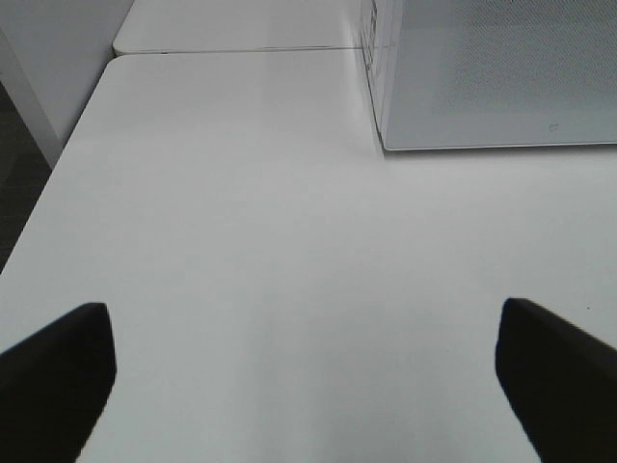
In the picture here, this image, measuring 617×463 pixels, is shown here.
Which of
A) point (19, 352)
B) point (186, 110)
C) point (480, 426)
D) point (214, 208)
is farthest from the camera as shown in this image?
point (186, 110)

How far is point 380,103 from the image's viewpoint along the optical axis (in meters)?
0.476

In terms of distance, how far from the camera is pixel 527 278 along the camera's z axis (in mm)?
388

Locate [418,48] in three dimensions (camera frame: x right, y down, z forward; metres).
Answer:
(0.096, -0.138, 0.409)

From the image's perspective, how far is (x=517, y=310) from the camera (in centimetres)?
11.3

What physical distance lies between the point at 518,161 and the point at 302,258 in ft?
0.807

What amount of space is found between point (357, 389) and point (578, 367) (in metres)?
0.263

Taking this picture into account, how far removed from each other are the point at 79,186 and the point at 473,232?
393 millimetres

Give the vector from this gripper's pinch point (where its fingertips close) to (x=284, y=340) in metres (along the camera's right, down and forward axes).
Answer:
(-0.017, 0.068, 0.242)

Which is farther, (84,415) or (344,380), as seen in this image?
(344,380)

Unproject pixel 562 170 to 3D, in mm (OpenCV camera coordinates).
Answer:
(252, -40, 472)

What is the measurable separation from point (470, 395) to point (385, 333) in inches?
2.82

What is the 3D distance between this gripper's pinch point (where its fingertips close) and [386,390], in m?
0.239

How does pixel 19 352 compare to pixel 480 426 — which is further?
pixel 480 426

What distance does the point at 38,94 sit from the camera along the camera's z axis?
51.8 centimetres

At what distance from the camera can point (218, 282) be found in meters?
0.403

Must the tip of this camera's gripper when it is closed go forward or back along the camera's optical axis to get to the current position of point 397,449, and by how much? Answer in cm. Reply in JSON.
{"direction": "forward", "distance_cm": 18.7}

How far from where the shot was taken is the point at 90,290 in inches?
15.82

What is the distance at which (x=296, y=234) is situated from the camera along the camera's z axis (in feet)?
1.433

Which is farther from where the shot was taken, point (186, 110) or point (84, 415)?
point (186, 110)

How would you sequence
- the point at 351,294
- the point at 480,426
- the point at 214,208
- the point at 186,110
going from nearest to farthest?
the point at 480,426
the point at 351,294
the point at 214,208
the point at 186,110

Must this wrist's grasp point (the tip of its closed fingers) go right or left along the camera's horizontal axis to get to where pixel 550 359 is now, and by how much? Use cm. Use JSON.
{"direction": "right", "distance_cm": 5.1}

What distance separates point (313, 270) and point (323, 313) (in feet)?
0.140

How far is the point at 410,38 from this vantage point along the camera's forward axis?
1.326 ft

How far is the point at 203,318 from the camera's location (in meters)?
0.378

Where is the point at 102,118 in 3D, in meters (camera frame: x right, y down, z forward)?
(-0.248, -0.112, 0.581)

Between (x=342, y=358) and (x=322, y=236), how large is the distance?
0.389ft
